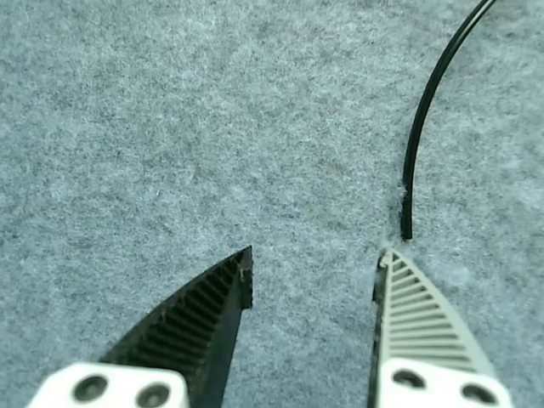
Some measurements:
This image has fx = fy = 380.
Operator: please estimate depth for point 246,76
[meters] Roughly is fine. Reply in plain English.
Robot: 0.17 m.
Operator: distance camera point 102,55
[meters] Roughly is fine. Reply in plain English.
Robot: Close to 0.17 m.
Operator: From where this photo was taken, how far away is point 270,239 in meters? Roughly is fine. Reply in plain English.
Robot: About 0.16 m from the camera.
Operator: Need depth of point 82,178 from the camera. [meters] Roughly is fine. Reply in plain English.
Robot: Maybe 0.17 m.
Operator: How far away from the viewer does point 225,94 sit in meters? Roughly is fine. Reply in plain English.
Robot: Depth: 0.17 m.
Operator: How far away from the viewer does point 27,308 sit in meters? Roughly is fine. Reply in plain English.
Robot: Somewhere near 0.17 m.
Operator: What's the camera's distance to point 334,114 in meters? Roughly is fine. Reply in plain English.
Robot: 0.16 m from the camera.
